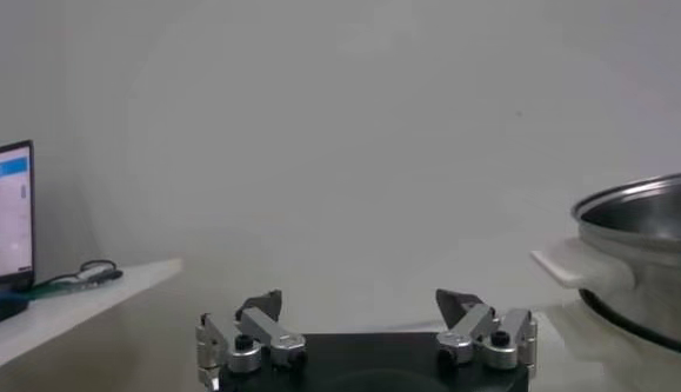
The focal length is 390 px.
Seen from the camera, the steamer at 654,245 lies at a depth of 238mm.
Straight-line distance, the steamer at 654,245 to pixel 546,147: 401mm.
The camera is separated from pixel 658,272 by 241mm.
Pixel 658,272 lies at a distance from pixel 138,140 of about 762mm.
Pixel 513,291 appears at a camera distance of 639mm.
